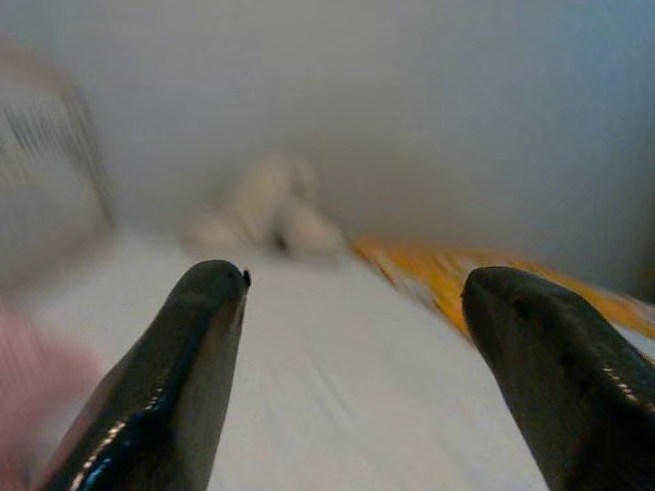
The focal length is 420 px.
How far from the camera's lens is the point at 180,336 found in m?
0.07

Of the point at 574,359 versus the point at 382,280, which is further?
the point at 382,280

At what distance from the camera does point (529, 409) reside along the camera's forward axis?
0.08 m

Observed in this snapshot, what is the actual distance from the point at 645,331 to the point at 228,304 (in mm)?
1143

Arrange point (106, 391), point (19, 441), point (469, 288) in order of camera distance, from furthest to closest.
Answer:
point (19, 441) > point (469, 288) > point (106, 391)

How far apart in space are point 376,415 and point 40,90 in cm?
97.5

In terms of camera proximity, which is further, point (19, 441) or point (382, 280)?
point (382, 280)

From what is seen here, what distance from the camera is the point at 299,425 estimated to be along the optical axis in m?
0.47

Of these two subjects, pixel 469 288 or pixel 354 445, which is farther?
pixel 354 445

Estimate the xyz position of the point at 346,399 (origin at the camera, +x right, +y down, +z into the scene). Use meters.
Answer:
(0.029, 0.205, 0.537)

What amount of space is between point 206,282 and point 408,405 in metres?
0.51

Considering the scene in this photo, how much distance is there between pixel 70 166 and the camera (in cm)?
100.1

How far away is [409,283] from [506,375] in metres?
1.01

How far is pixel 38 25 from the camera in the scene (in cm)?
102.1

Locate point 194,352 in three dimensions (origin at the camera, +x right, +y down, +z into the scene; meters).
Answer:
(-0.021, 0.017, 0.065)

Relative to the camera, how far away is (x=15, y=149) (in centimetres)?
78.6

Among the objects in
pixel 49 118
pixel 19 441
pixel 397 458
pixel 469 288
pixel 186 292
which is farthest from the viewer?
pixel 49 118

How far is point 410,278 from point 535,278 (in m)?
1.07

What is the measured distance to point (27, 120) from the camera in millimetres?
844

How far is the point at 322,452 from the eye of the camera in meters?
0.43

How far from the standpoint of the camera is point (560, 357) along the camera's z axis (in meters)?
0.07

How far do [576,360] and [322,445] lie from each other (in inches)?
16.85

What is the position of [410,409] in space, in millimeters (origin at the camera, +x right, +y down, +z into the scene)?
(112, 216, 530)
